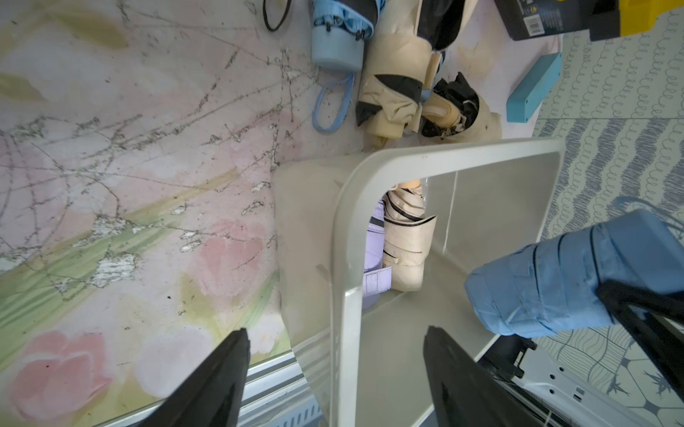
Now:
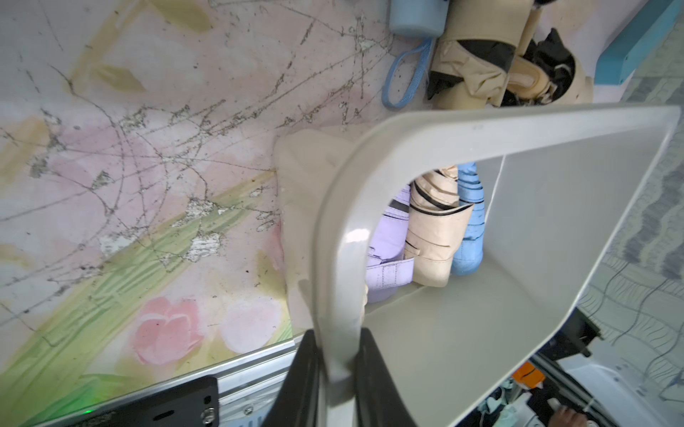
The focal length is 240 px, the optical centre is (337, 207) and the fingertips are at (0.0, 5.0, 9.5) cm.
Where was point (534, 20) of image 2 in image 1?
[435, 61]
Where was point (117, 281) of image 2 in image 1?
out of view
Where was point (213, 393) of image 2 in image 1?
out of view
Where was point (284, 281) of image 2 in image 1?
[215, 308]
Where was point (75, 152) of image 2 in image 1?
out of view
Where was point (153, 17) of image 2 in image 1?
[59, 31]
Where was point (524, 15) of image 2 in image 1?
[426, 57]
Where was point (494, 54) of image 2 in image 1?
[404, 86]
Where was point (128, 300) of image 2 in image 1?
[8, 336]
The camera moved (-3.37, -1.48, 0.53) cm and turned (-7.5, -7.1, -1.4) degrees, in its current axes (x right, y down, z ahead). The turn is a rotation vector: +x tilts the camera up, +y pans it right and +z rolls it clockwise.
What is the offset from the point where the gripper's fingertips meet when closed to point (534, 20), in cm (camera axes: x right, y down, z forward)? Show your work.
In image 1: (435, 61)
Lens distortion: small
Corrected for the turn = (435, 61) rotated by (7.5, 7.1, 1.4) degrees = (489, 5)
Shift in x = 489 − 534 = -45 px
Pixels from centre = 489 − 337 = 152 px
Depth = (focal length × move right − pixels from centre × move ahead) / shift = (240 × (-3.37) − 152 × 0.53) / (-45) = (-808.8 − 80.56) / (-45) = -889.36 / (-45) = 19.8 cm
Right of the camera ≈ 16.4 cm
Down from the camera ≈ -14.6 cm
Offset = (right, down, depth) − fingertips = (16.4, -14.6, 19.8) − (0.0, 5.0, 9.5) = (16.4, -19.6, 10.3) cm
Between the fingers? no
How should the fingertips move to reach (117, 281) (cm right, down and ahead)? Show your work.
In image 1: out of view, so can't triangulate
Depth by eye ≈ 17.0 cm
Right of the camera ≈ -15.6 cm
Down from the camera ≈ 4.9 cm
Offset = (right, down, depth) − fingertips = (-15.6, 4.9, 17.0) − (0.0, 5.0, 9.5) = (-15.6, -0.1, 7.5) cm
Between the fingers? no
